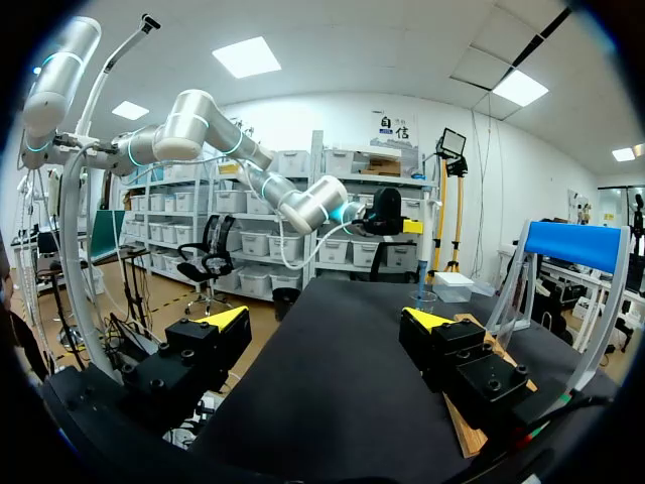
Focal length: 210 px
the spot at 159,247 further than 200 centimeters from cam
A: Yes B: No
A
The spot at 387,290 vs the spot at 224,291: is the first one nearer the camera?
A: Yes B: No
A
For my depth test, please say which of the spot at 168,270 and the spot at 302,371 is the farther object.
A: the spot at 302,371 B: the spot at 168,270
B
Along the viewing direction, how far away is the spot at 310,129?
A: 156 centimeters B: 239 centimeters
B
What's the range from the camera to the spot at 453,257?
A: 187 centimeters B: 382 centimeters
A
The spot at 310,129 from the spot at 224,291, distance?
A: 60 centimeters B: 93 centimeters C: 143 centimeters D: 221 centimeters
D
